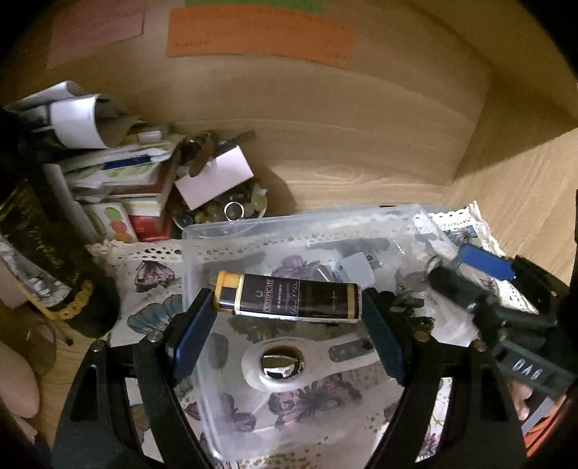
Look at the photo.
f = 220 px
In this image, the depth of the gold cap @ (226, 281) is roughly 0.111 m.
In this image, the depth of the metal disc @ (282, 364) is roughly 0.130 m.
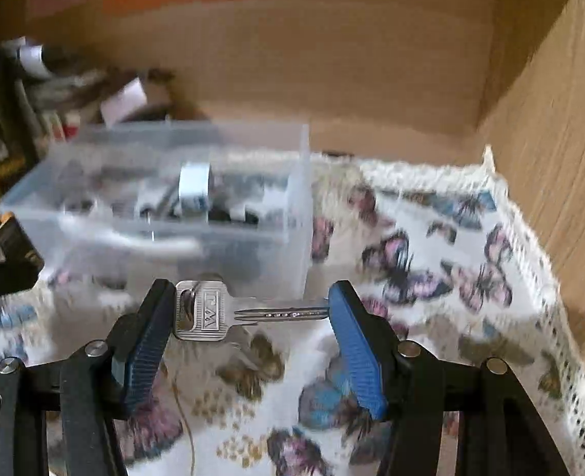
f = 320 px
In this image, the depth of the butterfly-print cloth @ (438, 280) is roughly 0.244 m.
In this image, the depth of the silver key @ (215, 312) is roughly 0.118 m.
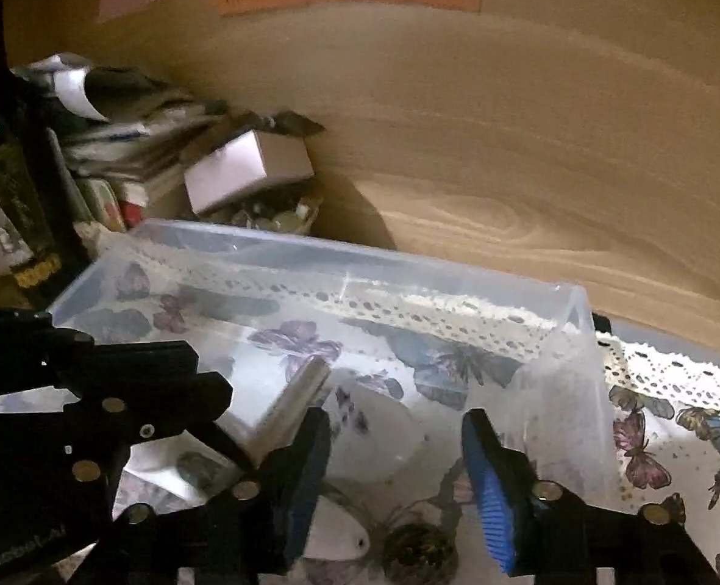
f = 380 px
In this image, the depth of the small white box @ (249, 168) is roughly 0.229 m.
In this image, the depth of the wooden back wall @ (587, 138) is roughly 0.202 m.
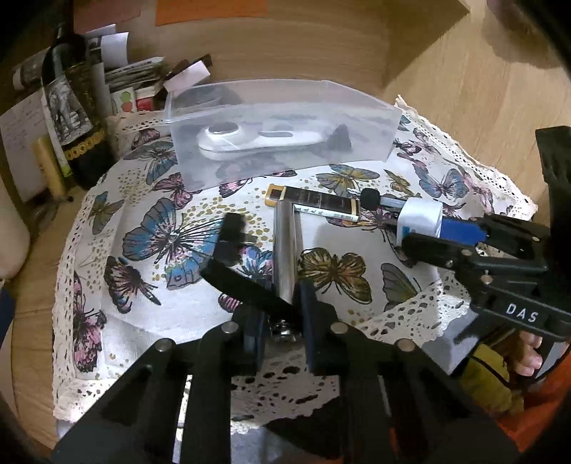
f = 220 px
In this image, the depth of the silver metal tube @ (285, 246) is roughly 0.140 m.
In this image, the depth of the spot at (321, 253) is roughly 0.150 m.
